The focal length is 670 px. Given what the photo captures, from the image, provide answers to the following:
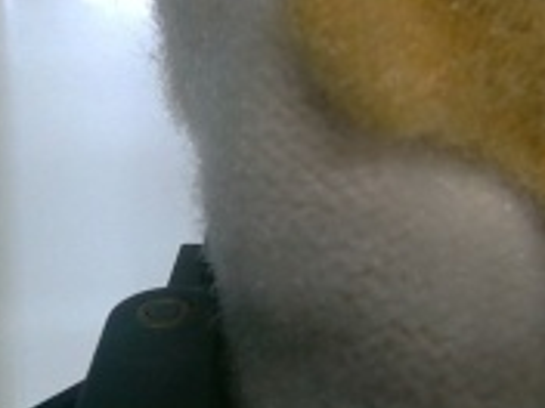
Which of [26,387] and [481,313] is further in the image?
[26,387]

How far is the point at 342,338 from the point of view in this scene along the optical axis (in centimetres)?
6.4

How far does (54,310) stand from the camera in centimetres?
24.2

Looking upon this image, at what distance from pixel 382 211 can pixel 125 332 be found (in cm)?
3.4

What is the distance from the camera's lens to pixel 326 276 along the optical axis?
6.4cm

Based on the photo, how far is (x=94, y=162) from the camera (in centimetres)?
24.5

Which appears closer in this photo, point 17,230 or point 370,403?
point 370,403

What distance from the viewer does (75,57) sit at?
246 mm

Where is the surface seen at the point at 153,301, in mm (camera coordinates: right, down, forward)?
(-15, 12, 84)

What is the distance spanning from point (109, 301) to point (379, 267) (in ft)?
0.64

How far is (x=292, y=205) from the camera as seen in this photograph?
0.214ft

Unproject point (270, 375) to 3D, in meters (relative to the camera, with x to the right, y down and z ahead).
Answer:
(0.000, 0.017, 0.068)

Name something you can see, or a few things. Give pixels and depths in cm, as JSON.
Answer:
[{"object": "plush toy", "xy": [431, 233], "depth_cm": 6.2}]

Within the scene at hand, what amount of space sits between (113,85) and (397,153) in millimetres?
200

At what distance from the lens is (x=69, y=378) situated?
0.793ft

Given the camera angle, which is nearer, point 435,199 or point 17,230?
point 435,199

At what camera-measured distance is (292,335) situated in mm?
66
